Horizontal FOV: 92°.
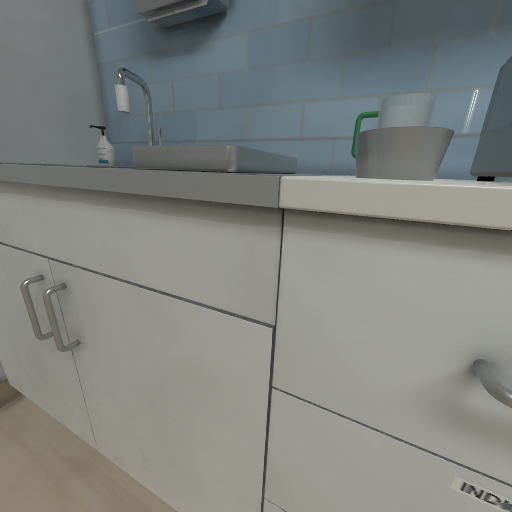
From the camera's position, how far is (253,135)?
32.21 inches

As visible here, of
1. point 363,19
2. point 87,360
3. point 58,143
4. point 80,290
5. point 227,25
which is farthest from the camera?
point 58,143

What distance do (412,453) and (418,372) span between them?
0.11 metres

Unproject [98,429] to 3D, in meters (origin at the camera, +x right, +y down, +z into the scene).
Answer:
(-0.414, 0.456, 0.646)

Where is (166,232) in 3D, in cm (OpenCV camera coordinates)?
(-12.4, -3.3, 34.1)

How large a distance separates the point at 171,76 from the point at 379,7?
2.207 ft

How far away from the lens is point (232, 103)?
818 millimetres

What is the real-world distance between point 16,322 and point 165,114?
0.84m

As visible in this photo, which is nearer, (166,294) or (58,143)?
(166,294)

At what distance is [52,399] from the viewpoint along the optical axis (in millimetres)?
736

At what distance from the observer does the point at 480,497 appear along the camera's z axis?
0.824 feet

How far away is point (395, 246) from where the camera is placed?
220mm

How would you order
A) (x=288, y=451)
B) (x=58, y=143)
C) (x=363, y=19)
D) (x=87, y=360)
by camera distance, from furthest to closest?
(x=58, y=143)
(x=363, y=19)
(x=87, y=360)
(x=288, y=451)

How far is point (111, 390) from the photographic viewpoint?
1.798ft

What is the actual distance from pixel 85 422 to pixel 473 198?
3.078ft

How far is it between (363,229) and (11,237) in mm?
728

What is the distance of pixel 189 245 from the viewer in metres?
0.33

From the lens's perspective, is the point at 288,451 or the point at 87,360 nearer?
the point at 288,451

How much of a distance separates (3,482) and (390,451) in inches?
41.66

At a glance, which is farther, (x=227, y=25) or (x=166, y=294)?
(x=227, y=25)

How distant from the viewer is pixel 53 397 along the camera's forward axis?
0.73 metres

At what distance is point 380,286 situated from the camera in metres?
0.24

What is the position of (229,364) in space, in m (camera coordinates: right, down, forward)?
(-0.039, 0.158, 0.358)
